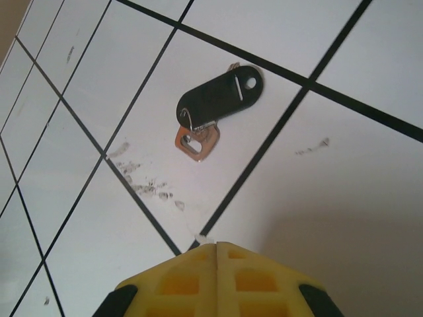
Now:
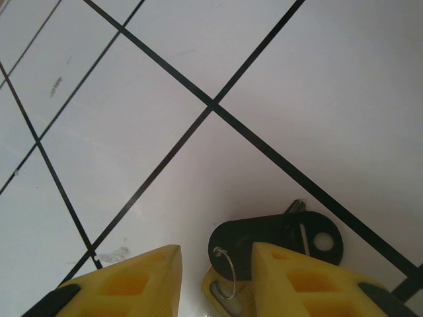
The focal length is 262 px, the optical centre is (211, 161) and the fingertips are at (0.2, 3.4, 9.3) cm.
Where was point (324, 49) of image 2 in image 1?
out of view
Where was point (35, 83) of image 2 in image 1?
[55, 57]
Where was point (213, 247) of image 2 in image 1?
[180, 110]
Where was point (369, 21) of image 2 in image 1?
out of view
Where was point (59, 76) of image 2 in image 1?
[72, 46]
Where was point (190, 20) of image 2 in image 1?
out of view
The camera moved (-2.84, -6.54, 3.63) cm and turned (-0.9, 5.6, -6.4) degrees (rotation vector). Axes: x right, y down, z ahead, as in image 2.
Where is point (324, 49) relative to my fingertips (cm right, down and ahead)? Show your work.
Same point in image 1: out of view, so can't triangulate
Estimated depth ≈ 10.8 cm
Right of the camera = (x - centre x) · depth / focal length = (324 - 211) · 10.8 / 262 = 4.7 cm
Down from the camera = (y - centre y) · depth / focal length = (49 - 161) · 10.8 / 262 = -4.6 cm
Offset = (right, down, depth) - fingertips = (4.7, -4.6, 10.8) - (0.2, 3.4, 9.3) = (4.5, -8.0, 1.5) cm
If I closed now, would that point be between the fingertips? no
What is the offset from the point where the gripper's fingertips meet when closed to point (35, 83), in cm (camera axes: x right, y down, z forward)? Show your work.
Same point in image 1: (55, 57)
Lens distortion: small
With the camera's turn undone = (55, 57) rotated by (0.9, -5.6, 6.4) degrees = (31, 26)
Parallax in y = 26 - 83 = -57 px
Pixels from centre = 26 - 161 = -135 px
Depth = (focal length · move down - pixels from centre · move ahead) / parallax = (262 · (-6.54) - (-135) · 3.63) / (-57) = (-1713.48 - (-490.05)) / (-57) = -1223.43 / (-57) = 21.5 cm
Right of the camera ≈ -14.7 cm
Down from the camera ≈ -6.4 cm
Offset = (right, down, depth) - fingertips = (-14.7, -6.4, 21.5) - (0.2, 3.4, 9.3) = (-14.9, -9.8, 12.2) cm
If I closed now, would that point be between the fingertips? no
